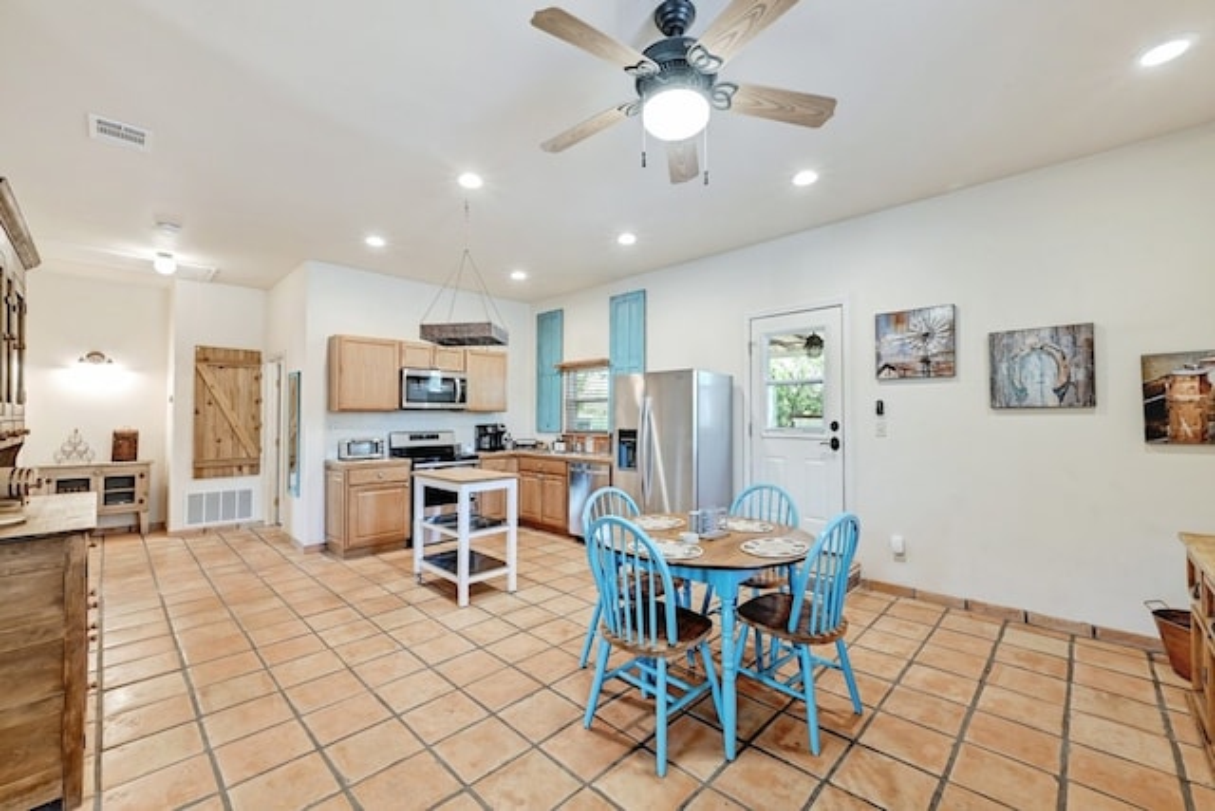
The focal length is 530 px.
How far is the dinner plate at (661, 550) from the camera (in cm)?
229.3
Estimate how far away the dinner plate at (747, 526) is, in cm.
279.1
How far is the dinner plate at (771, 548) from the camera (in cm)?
234.8
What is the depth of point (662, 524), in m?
2.92
